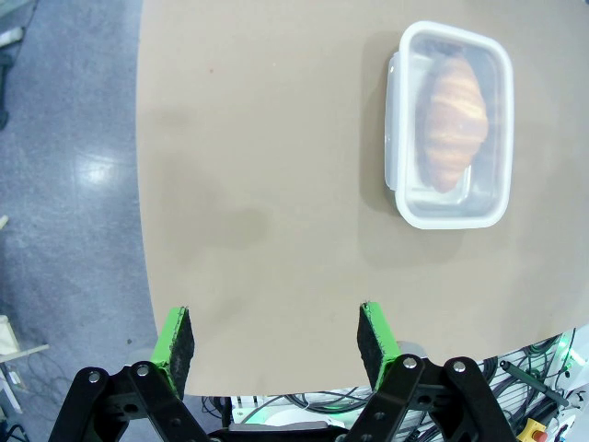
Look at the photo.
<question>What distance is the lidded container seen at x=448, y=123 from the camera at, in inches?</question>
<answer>13.0</answer>
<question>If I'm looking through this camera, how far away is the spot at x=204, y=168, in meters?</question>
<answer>0.314</answer>
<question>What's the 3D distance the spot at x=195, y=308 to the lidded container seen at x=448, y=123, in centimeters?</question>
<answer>34.6</answer>
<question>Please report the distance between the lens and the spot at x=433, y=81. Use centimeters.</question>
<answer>31.8</answer>
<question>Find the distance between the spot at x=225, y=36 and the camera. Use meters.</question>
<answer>0.283</answer>
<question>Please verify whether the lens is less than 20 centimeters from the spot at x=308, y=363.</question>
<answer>no</answer>
